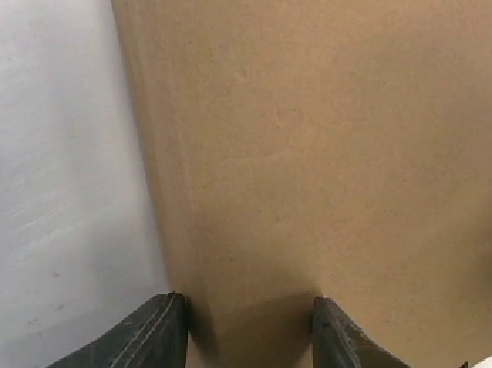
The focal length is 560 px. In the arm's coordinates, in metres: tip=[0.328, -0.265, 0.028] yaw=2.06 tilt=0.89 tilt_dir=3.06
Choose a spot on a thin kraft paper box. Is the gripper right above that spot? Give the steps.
Thin kraft paper box: at (333, 53)
Going straight down, the gripper lands at: (243, 300)
Error right in the image ≈ 0.020 m
Error up in the image ≈ 0.064 m
Image right, in the arm's axes = (cos(yaw), sin(yaw)) = (cos(2.06), sin(2.06)) = (-0.470, 0.883)
Image up, in the arm's axes = (-sin(yaw), cos(yaw)) = (-0.883, -0.470)
Move = error right × image right + error up × image up = 0.020 × (-0.470, 0.883) + 0.064 × (-0.883, -0.470) = (-0.066, -0.012) m
New position = tip + move = (0.328, -0.265) + (-0.066, -0.012) = (0.262, -0.277) m
Length of the move = √((-0.066)² + (-0.012)²) = 0.067 m
Lined up (within 0.02 m)? 0.067 ≥ 0.02, so no
